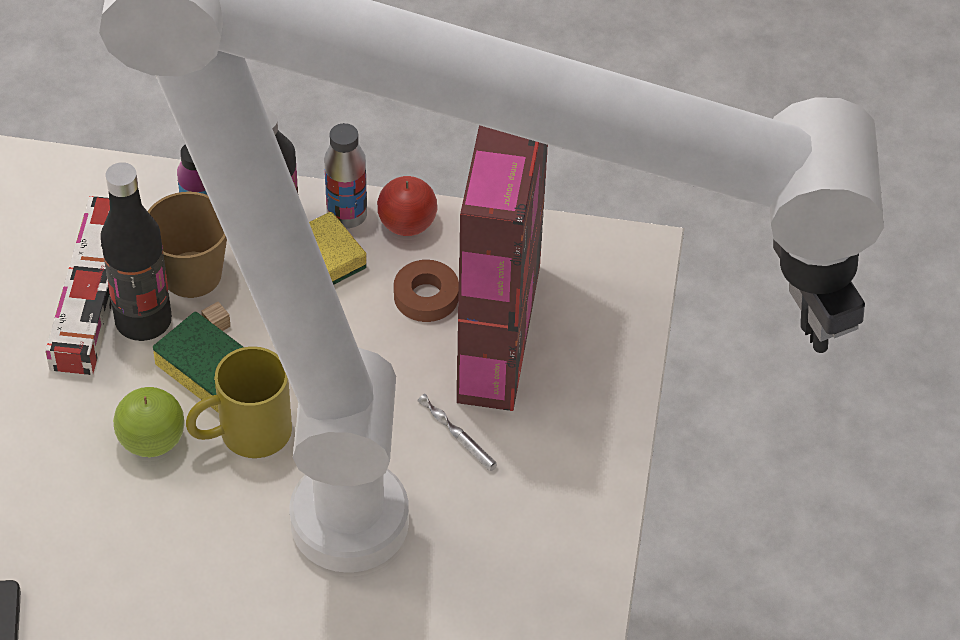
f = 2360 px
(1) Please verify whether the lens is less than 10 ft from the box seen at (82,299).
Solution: yes
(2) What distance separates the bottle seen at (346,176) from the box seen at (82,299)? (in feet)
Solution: 1.0 ft
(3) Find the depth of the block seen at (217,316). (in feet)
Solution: 8.1 ft
